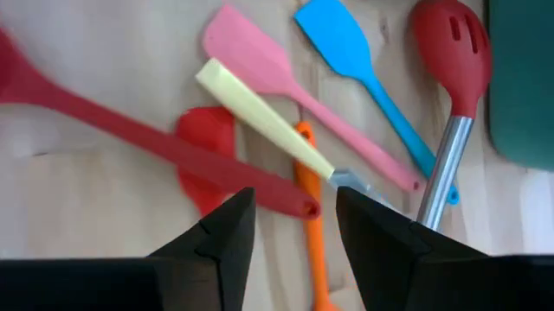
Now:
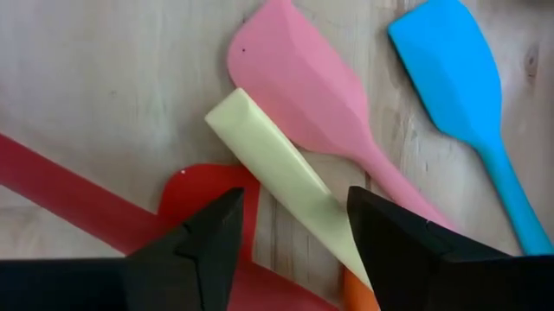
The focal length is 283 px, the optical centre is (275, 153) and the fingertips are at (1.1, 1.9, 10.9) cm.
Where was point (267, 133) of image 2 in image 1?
[236, 85]
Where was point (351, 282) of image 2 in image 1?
[303, 172]
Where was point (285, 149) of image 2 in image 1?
[249, 95]
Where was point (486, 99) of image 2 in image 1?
[360, 52]
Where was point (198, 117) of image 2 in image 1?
[190, 78]
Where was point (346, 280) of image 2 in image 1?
[299, 170]
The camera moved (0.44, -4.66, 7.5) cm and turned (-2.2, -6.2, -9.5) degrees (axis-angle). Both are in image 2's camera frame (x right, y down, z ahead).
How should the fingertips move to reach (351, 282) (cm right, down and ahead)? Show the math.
Match in image 1: (303, 172)
Lens distortion: small
Corrected for the turn = (303, 172) rotated by (2.2, 6.2, 9.5) degrees = (331, 168)
Parallax in y = 168 − 282 = -114 px
Pixels from centre = 168 − 153 = 15 px
Depth = (focal length × move down − pixels from centre × move ahead) / parallax = (283 × (-4.66) − 15 × 7.5) / (-114) = (-1318.78 − 112.5) / (-114) = -1431.28 / (-114) = 12.6 cm
Right of the camera = (x − centre x) × depth / focal length = (351 − 275) × 12.6 / 283 = 3.4 cm
Down from the camera = (y − centre y) × depth / focal length = (282 − 153) × 12.6 / 283 = 5.7 cm
Offset = (right, down, depth) − fingertips = (3.4, 5.7, 12.6) − (1.1, 1.9, 10.9) = (2.3, 3.8, 1.7) cm
Would closing now pinch that exact spot? no
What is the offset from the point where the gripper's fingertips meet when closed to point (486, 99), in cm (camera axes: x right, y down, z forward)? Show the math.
Match in image 1: (360, 52)
Lens distortion: small
Corrected for the turn = (360, 52) rotated by (2.2, 6.2, 9.5) degrees = (414, 54)
Parallax in x = 414 − 486 = -72 px
Pixels from centre = 414 − 275 = 139 px
Depth = (focal length × move right − pixels from centre × move ahead) / parallax = (283 × 0.44 − 139 × 7.5) / (-72) = (124.52 − 1042.5) / (-72) = -917.98 / (-72) = 12.7 cm
Right of the camera ≈ 9.6 cm
Down from the camera ≈ -2.5 cm
Offset = (right, down, depth) − fingertips = (9.6, -2.5, 12.7) − (1.1, 1.9, 10.9) = (8.5, -4.4, 1.8) cm
Would closing now pinch that exact spot? no
